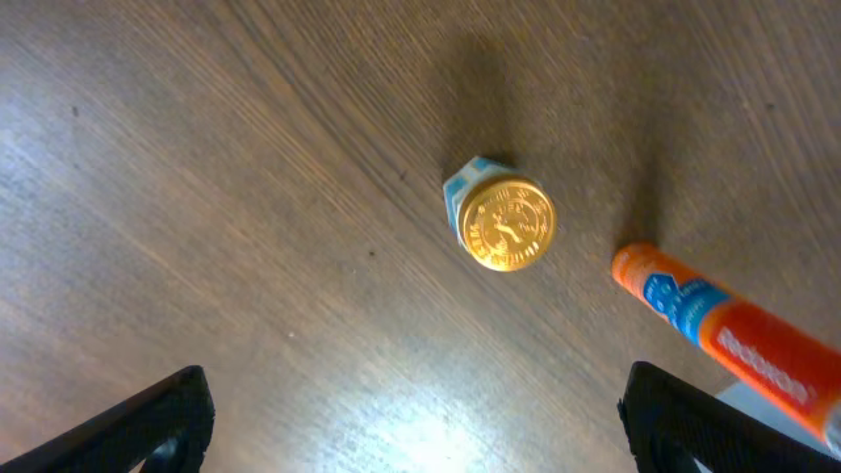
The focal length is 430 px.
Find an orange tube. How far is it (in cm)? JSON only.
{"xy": [769, 354], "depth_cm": 14.6}
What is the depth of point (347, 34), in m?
0.192
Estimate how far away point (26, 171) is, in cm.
19.6
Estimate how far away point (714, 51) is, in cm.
21.1
